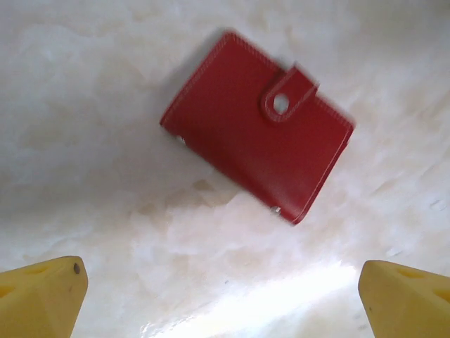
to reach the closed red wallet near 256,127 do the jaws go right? yes
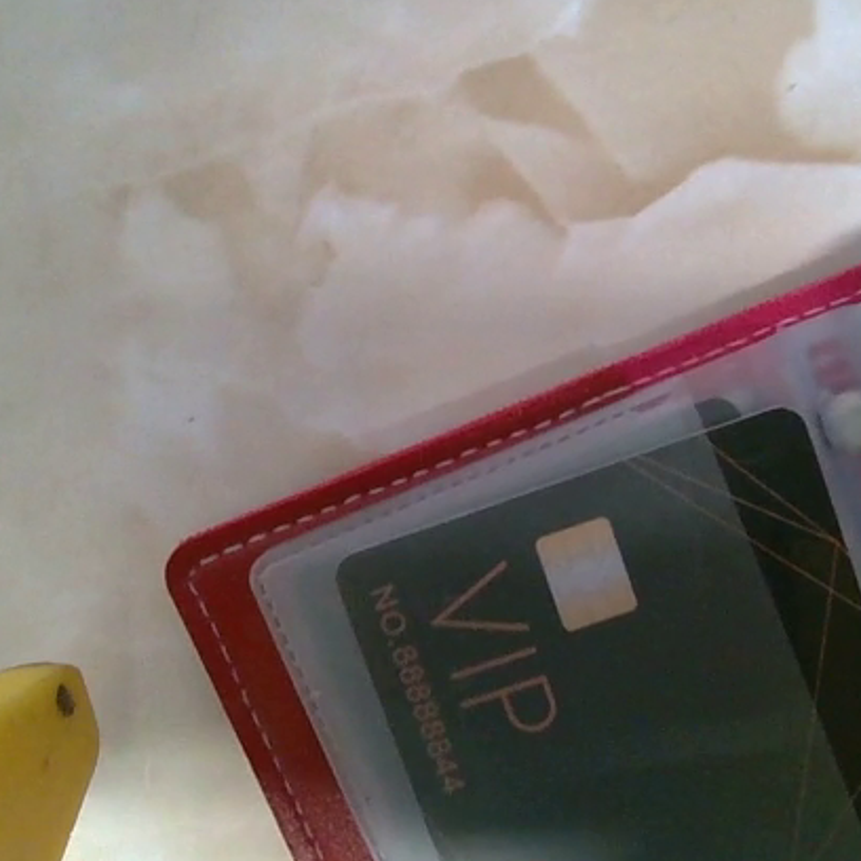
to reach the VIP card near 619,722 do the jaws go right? yes
